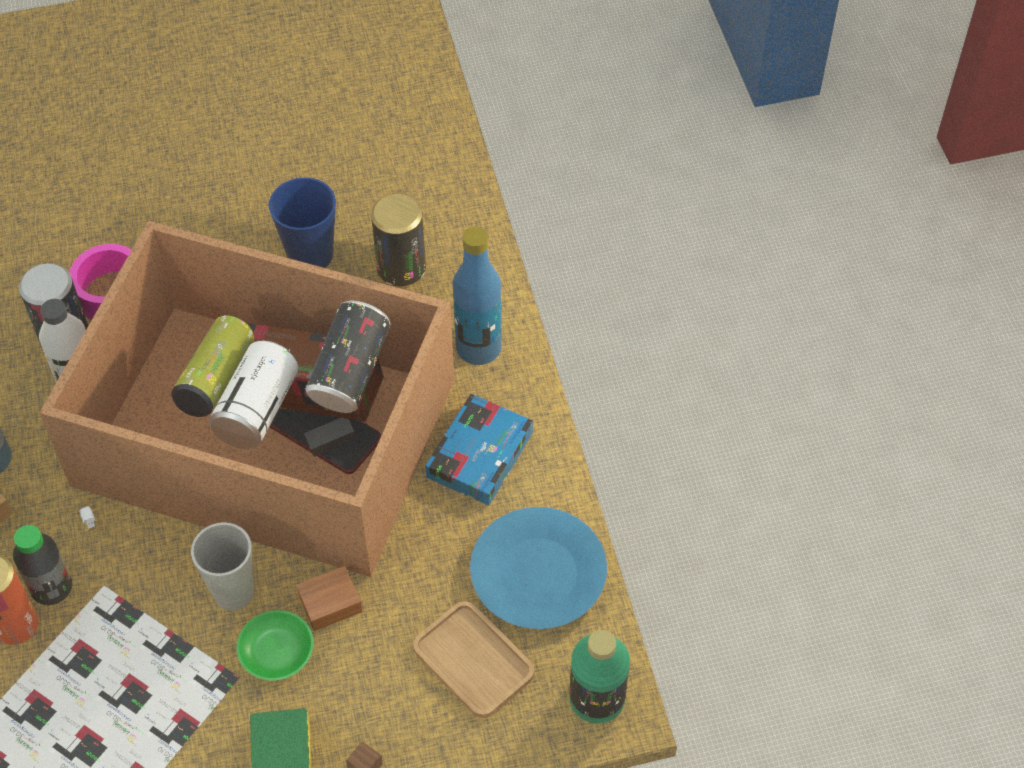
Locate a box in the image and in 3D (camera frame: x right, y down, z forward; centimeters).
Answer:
(479,449), at (-4.0, 8.1, 220.8)

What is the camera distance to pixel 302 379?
2183 millimetres

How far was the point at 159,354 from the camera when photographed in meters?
2.321

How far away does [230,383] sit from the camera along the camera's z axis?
2.116m

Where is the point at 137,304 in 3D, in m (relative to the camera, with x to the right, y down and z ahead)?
(-0.470, -0.100, 2.239)

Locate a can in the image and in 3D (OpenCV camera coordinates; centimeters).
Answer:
(254, 395), at (-30.2, 1.3, 209.4)

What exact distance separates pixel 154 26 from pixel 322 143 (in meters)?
0.349

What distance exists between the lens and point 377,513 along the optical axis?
2.088 m

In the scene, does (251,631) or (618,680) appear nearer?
(618,680)

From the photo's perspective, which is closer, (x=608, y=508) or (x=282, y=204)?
(x=282, y=204)

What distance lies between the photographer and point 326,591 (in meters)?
2.103

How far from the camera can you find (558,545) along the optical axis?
7.098 ft

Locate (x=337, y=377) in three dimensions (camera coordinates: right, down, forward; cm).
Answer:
(-20.5, -0.8, 209.9)

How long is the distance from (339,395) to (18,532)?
39.7 cm

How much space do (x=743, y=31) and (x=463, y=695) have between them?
213.2cm

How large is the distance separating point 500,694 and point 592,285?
1616 mm

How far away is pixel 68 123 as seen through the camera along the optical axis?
254.6cm

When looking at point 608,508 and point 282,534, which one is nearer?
point 282,534

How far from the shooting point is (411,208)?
230.2 centimetres
